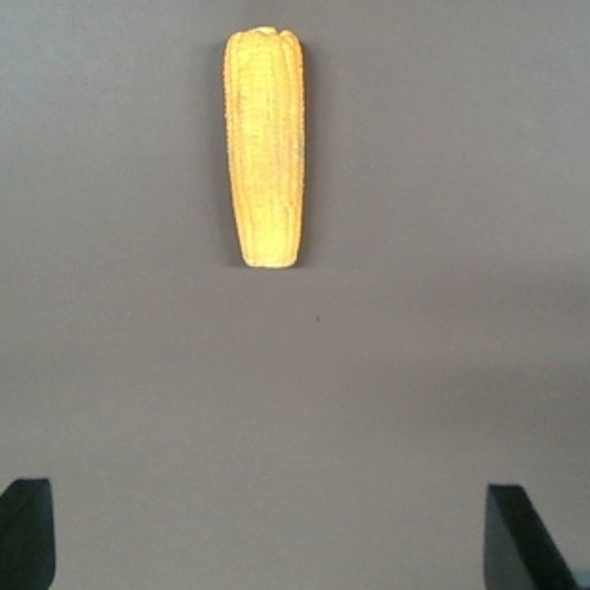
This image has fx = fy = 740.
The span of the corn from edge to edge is 4.7 cm.
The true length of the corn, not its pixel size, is 15.3 cm.
